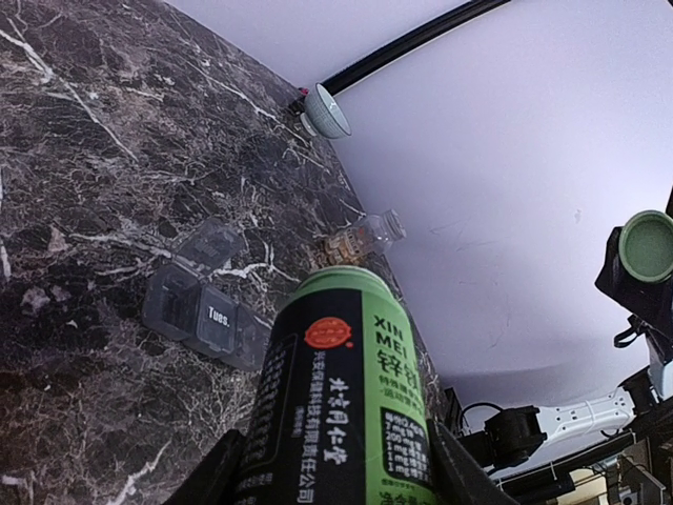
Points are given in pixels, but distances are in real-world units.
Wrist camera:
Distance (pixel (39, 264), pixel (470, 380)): 764 mm
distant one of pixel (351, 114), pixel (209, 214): Pixel (351, 114)
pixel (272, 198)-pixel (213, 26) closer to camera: Pixel (272, 198)
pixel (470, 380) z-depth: 699 mm
